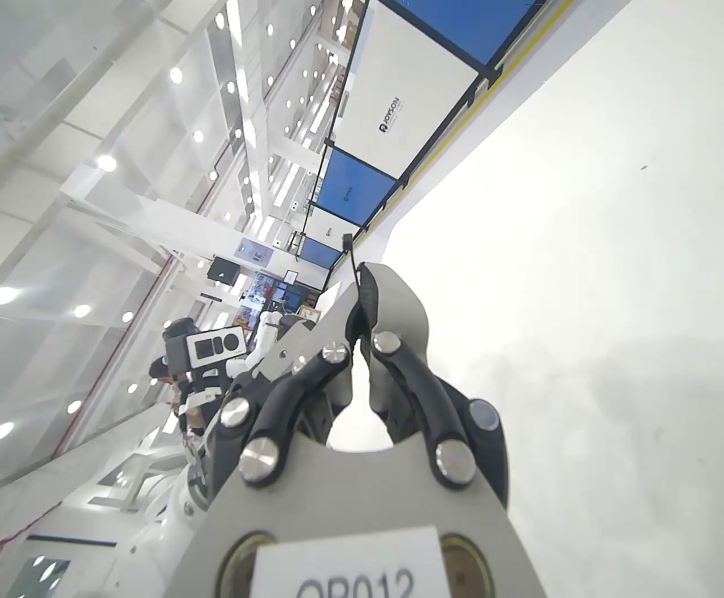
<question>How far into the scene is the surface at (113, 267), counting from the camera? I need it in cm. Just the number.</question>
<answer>435.5</answer>
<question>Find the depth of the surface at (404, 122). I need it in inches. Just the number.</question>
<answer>100.6</answer>
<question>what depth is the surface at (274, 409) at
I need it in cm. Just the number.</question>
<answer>6.4</answer>
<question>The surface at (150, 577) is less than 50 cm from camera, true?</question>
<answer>yes</answer>
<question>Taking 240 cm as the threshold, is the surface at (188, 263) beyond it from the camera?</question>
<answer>yes</answer>
